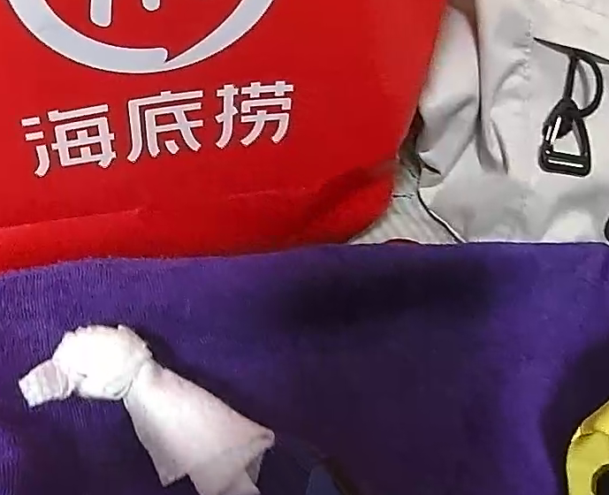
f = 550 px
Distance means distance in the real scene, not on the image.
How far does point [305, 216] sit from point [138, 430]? 11.9 cm
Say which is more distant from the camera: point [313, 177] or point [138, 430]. Point [313, 177]
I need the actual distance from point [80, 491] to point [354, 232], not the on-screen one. 17.7 cm
